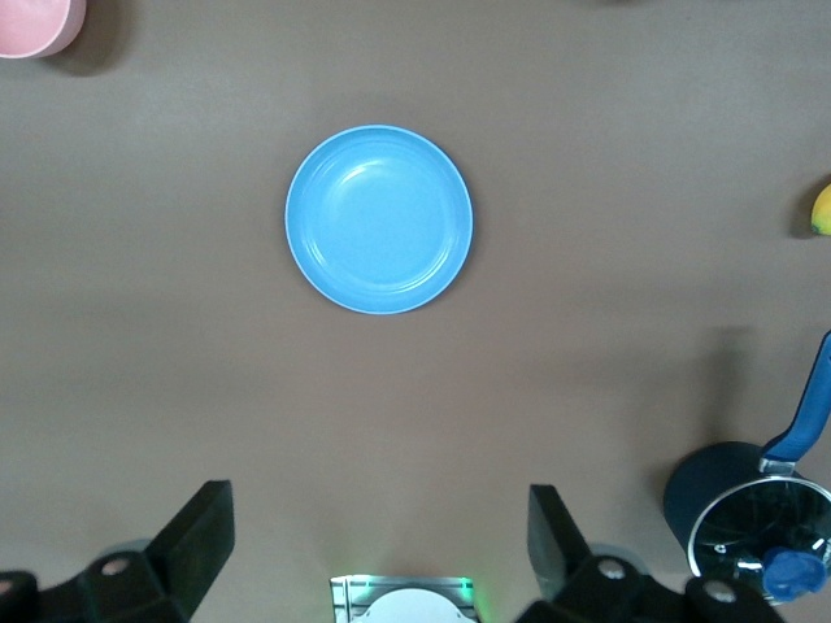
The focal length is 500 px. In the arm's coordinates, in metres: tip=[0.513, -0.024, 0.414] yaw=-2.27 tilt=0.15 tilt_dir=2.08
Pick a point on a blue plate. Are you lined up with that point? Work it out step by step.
Blue plate: pixel (379, 213)
Spot straight below the gripper: (423, 275)
Gap right in the picture ≈ -0.047 m
Gap up in the picture ≈ 0.069 m
Picture right, in the arm's axes = (cos(yaw), sin(yaw)) = (cos(-2.27), sin(-2.27)) = (-0.644, -0.765)
Picture up, in the arm's axes = (-sin(yaw), cos(yaw)) = (0.765, -0.644)
Move = gap right × picture right + gap up × picture up = -0.047 × (-0.644, -0.765) + 0.069 × (0.765, -0.644) = (0.083, -0.008) m
Target = tip + move = (0.513, -0.024) + (0.083, -0.008) = (0.596, -0.032) m
Distance to move = √(0.083² + (-0.008)²) = 0.083 m
Lined up (within 0.02 m)? 0.083 ≥ 0.02, so no
